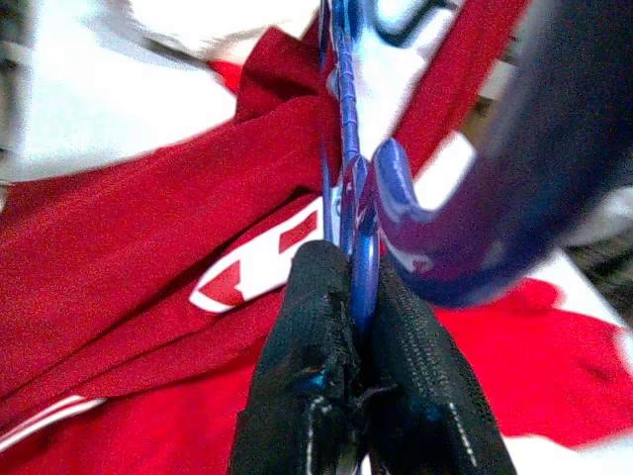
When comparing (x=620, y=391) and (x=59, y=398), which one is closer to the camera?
(x=59, y=398)

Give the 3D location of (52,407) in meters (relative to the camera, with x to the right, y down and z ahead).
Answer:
(-0.128, 0.087, 0.197)

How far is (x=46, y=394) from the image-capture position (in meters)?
0.199

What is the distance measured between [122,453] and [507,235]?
212 mm

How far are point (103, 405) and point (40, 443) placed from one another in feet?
0.097

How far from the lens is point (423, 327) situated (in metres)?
0.064

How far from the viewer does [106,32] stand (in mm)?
518

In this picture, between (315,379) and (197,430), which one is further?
(197,430)

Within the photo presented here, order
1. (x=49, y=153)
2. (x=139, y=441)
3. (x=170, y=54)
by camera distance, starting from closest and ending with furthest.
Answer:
(x=139, y=441) → (x=49, y=153) → (x=170, y=54)

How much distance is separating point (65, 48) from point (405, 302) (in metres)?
0.543

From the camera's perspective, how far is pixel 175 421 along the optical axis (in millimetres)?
202

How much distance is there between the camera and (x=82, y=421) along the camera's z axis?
0.203 metres

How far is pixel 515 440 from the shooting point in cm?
24.4

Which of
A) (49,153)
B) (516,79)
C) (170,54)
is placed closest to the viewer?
(516,79)

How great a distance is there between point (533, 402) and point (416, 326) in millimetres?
368

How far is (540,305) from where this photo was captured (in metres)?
0.416

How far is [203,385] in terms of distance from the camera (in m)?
0.211

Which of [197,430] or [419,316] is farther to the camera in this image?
[197,430]

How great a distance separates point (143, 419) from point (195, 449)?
3.1 cm

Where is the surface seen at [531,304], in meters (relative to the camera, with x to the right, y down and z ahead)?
(0.226, 0.077, 0.413)

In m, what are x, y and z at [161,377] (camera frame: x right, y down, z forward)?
(-0.078, 0.076, 0.206)

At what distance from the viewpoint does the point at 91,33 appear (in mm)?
503

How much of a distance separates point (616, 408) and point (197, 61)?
64.0cm
